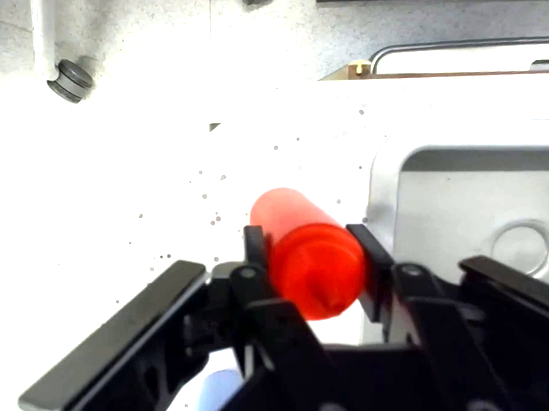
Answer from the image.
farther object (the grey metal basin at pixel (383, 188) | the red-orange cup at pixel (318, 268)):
the grey metal basin
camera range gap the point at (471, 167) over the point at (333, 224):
14.6 cm
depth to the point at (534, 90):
22.0 cm
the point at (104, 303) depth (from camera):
23.1 cm
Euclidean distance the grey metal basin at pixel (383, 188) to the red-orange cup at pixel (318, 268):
10.3 cm
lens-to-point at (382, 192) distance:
22.4 cm
